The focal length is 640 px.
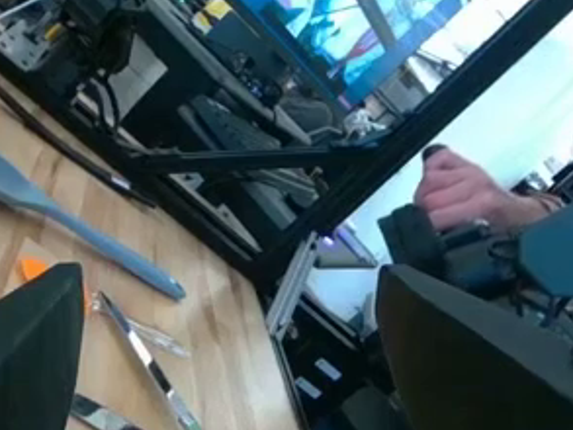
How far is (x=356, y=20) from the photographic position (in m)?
1.080

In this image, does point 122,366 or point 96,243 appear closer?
point 122,366

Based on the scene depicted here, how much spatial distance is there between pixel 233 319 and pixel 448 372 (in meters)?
0.419

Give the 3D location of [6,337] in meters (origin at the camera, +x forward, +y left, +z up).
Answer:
(0.072, 0.033, -0.015)

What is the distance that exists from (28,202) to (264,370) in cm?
22.3

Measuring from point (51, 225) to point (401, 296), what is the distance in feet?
1.051

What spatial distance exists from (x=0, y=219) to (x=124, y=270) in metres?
0.099

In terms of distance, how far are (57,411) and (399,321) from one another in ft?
0.175

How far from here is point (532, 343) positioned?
8.2cm

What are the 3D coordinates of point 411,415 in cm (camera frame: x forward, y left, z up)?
(10.1, -1.8, -3.0)

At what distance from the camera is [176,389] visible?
375 millimetres

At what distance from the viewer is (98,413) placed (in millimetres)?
306

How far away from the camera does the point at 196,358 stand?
41.7cm

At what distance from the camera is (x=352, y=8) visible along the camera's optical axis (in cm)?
106.4

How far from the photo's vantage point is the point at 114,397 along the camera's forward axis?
0.323 meters

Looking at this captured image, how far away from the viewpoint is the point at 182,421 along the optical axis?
35.4cm

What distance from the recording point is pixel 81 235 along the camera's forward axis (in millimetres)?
392

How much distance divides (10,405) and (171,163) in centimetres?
55.3

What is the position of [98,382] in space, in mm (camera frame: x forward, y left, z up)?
(322, 98, -87)
